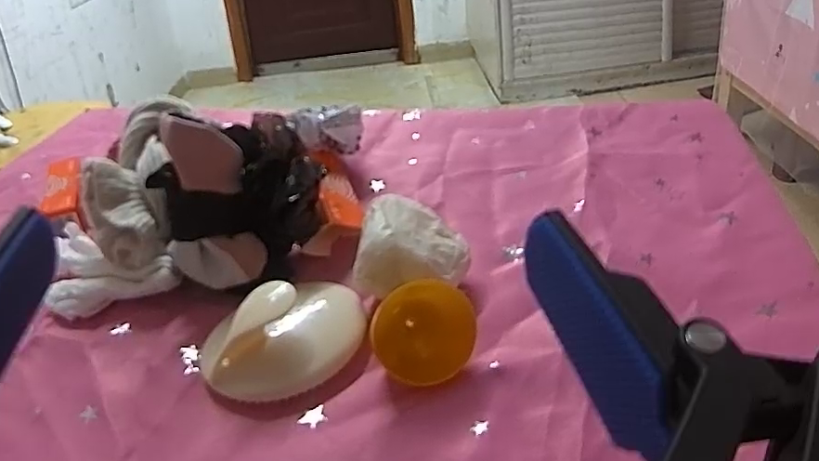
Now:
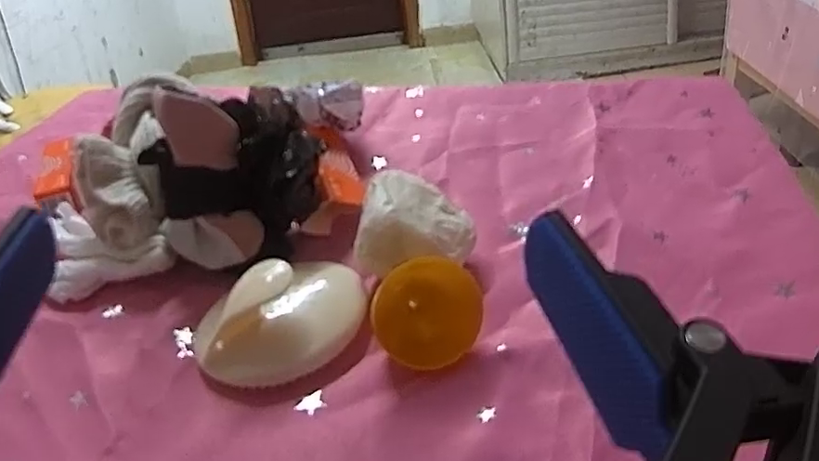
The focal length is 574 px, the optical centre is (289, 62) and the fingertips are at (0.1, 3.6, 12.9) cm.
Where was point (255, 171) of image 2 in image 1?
[259, 195]
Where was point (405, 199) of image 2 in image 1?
[403, 223]
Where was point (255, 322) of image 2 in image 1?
[260, 340]
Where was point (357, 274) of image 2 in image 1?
[356, 295]
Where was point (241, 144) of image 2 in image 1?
[246, 169]
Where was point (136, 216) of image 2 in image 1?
[142, 237]
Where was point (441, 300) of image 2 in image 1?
[437, 320]
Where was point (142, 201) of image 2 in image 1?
[149, 223]
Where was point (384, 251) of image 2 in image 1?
[383, 274]
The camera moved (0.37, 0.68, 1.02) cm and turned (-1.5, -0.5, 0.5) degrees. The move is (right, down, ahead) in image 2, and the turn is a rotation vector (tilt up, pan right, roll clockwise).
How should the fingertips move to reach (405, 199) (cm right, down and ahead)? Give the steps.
Same point in image 1: (403, 223)
Lens distortion: small
Corrected for the turn = (403, 223) rotated by (1.5, 0.5, -0.5) degrees = (409, 206)
Parallax in y = 206 - 199 = 7 px, too small to triangulate
Estimated depth ≈ 23.9 cm
Right of the camera ≈ 5.0 cm
Down from the camera ≈ 5.9 cm
From the fingertips = (right, down, depth) - fingertips = (5.0, 5.9, 23.9) - (0.1, 3.6, 12.9) = (4.9, 2.3, 11.0) cm
Would closing now pinch that exact spot? no
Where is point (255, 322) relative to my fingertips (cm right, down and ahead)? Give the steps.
Same point in image 1: (260, 340)
Lens distortion: too large to triangulate
Estimated depth ≈ 20.0 cm
Right of the camera ≈ -1.3 cm
Down from the camera ≈ 9.7 cm
From the fingertips = (right, down, depth) - fingertips = (-1.3, 9.7, 20.0) - (0.1, 3.6, 12.9) = (-1.4, 6.1, 7.1) cm
Would closing now pinch that exact spot? no
